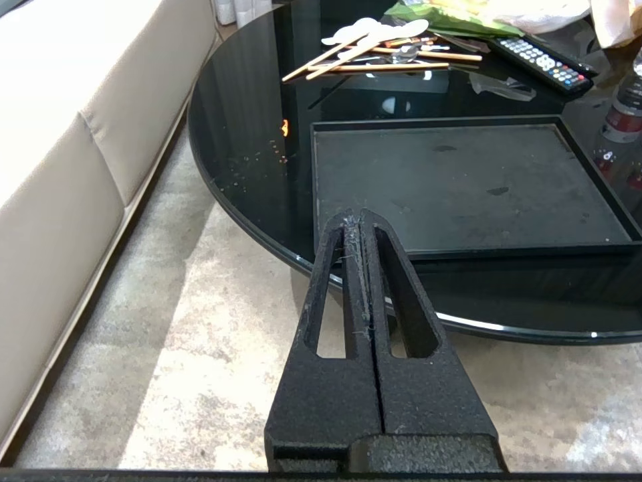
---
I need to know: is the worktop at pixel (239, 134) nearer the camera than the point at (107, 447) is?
yes
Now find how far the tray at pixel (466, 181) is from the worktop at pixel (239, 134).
32 cm
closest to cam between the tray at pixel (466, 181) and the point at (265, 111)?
the tray at pixel (466, 181)
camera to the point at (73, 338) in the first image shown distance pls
89 cm
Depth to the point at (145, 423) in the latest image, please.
77 cm
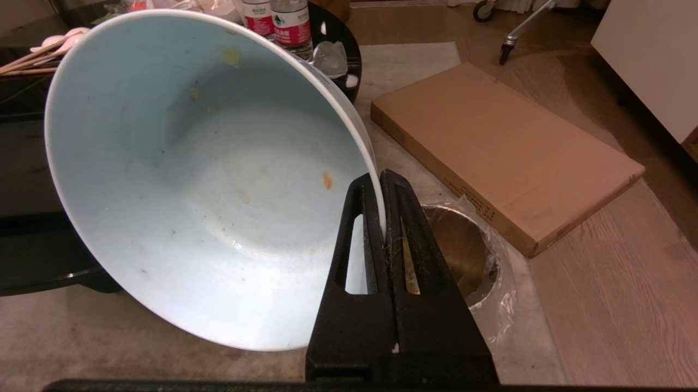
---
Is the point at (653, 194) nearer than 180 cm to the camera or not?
yes
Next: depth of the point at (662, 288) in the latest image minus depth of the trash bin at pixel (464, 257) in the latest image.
19 cm
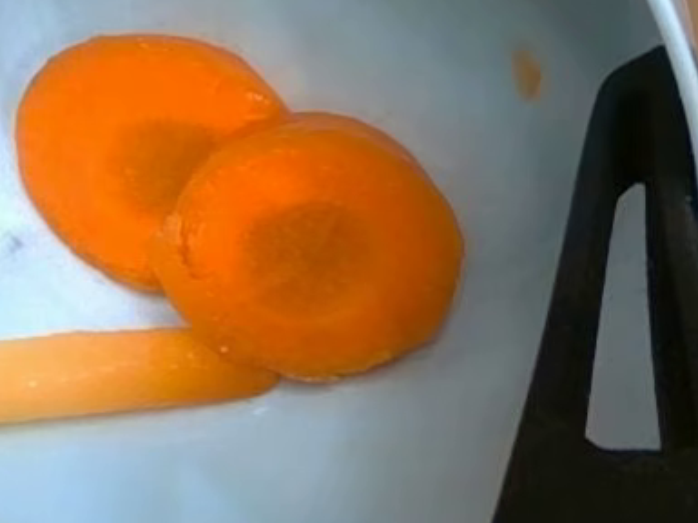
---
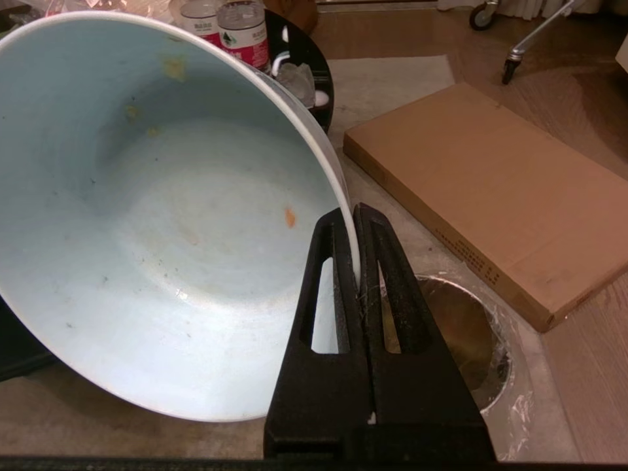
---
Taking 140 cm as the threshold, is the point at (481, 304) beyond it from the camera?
no
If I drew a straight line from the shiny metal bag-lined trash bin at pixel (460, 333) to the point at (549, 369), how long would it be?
34 cm
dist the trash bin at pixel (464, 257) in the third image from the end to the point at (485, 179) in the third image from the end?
40 cm
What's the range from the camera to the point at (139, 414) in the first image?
78 cm
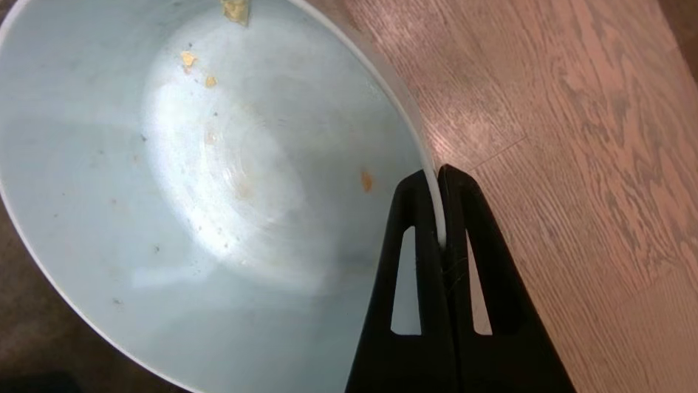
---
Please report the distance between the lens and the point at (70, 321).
62 cm
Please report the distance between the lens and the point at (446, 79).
66 cm
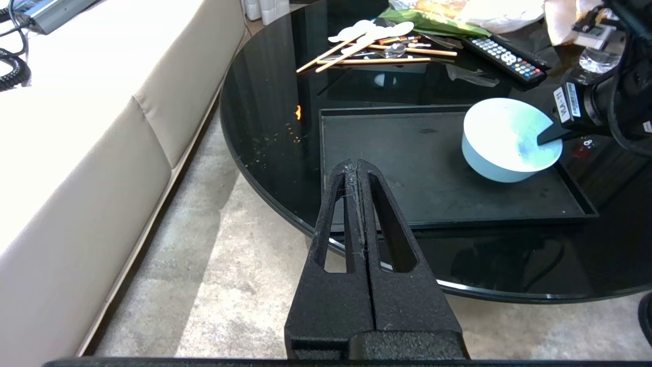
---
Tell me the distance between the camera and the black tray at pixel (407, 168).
49 cm
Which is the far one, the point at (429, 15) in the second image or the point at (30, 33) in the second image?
the point at (429, 15) in the second image
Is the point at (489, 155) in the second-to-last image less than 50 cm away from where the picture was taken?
no
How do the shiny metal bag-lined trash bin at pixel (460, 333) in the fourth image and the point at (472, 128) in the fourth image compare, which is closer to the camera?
the shiny metal bag-lined trash bin at pixel (460, 333) in the fourth image
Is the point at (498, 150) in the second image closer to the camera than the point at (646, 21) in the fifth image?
no
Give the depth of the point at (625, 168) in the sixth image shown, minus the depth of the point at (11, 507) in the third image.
33 cm
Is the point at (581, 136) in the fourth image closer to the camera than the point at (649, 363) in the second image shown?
no
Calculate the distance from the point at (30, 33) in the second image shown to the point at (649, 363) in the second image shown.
159 cm
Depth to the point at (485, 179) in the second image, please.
95 cm
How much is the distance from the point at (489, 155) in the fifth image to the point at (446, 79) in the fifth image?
12 cm
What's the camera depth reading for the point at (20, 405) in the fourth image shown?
79 cm
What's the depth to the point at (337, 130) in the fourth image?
124 cm
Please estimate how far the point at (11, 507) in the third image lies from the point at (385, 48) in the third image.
8 cm
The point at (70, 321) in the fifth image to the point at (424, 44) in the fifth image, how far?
58 cm
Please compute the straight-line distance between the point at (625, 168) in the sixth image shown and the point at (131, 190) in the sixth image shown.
91 cm
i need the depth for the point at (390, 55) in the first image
77 cm
